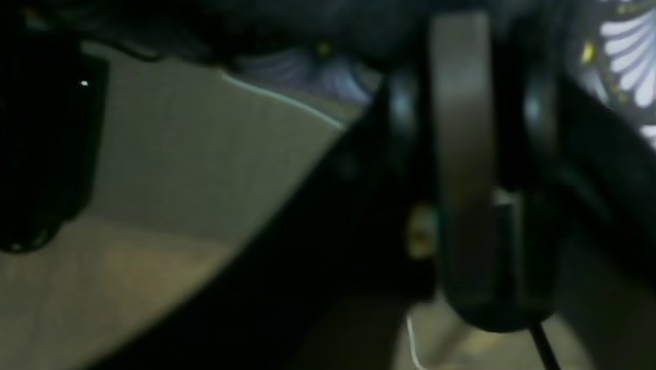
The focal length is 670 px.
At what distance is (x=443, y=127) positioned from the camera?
9.4 cm

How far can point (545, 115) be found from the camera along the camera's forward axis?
3.46 inches

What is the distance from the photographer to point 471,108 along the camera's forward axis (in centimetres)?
9.3

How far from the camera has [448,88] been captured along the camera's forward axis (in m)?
0.093

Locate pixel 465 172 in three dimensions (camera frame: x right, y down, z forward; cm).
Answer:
(2.0, -0.2, 9.5)

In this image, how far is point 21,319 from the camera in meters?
1.099

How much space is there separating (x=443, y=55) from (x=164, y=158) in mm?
928

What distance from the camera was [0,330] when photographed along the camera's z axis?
110.5 cm

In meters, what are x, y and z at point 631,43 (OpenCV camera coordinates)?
(0.073, -0.034, 0.149)

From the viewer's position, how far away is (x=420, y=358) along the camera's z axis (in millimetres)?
1117

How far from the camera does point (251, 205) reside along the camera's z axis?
3.369 ft

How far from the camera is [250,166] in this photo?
39.29 inches

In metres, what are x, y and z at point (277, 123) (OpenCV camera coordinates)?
(-0.064, -0.086, 0.965)
